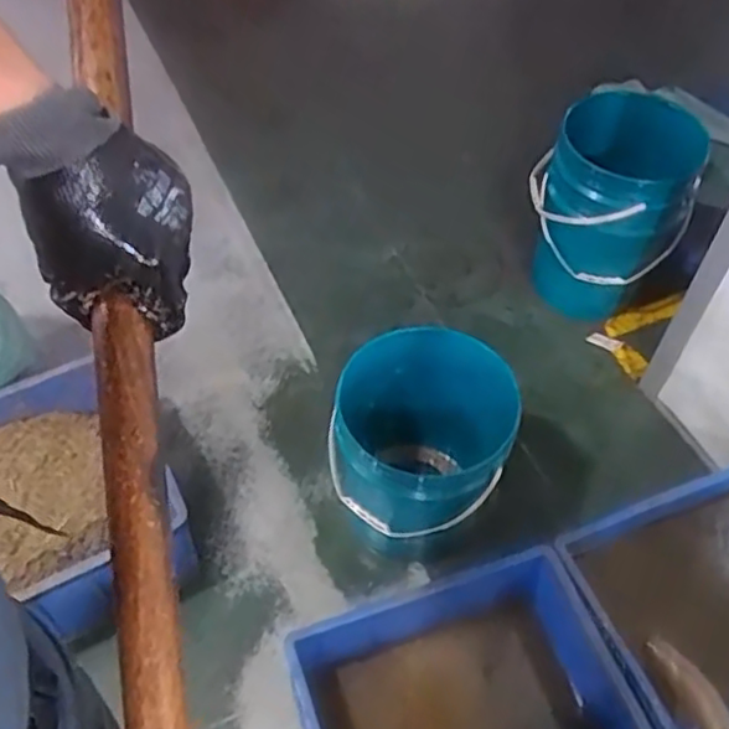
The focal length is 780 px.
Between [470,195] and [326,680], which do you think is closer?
[326,680]

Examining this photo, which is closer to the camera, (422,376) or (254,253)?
(422,376)

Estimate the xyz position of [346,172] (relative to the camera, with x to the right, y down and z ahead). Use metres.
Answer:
(-0.048, -0.512, 2.085)

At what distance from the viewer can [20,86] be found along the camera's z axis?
1.318ft

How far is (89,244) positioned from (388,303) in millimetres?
1493

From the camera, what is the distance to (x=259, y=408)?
163.5 cm

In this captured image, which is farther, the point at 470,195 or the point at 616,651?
the point at 470,195

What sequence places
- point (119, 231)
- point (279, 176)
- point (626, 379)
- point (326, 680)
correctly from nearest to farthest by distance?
point (119, 231) → point (326, 680) → point (626, 379) → point (279, 176)

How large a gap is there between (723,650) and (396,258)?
1.11 metres

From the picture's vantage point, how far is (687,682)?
1154mm

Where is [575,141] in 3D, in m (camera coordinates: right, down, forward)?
(0.447, -0.470, 1.648)

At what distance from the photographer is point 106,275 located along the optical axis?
0.43 metres

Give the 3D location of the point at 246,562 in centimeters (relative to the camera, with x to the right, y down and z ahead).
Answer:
(-22.1, 37.0, 145.8)

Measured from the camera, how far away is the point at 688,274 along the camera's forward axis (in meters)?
1.74

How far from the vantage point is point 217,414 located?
1.63 meters

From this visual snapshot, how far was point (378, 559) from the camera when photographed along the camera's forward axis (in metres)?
1.48

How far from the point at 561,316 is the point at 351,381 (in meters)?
0.59

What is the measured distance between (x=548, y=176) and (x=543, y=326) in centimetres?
34.9

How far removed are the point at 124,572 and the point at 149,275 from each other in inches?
6.37

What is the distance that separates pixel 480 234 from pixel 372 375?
597mm

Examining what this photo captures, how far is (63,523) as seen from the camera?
1.28m

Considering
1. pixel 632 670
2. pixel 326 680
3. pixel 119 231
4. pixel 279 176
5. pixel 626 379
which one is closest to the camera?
pixel 119 231

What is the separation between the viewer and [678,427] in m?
1.65
